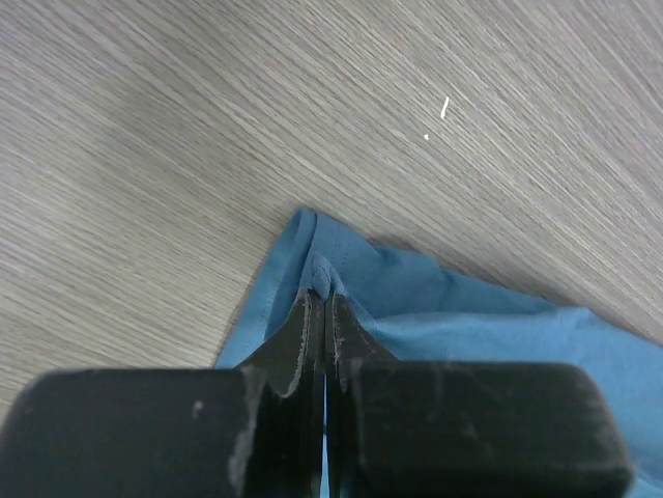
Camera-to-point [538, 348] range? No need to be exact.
24 cm
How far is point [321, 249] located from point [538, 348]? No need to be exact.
15 cm
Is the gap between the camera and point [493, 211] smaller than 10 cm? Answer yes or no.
no
